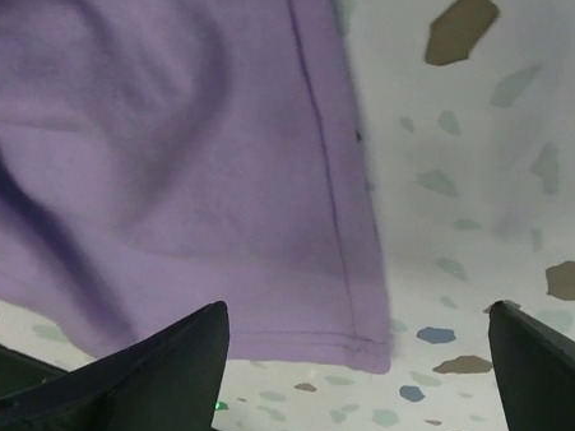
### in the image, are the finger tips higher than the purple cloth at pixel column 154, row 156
No

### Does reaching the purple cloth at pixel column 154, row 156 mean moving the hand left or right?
Left

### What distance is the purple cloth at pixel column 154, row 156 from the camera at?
Approximately 6.2 inches

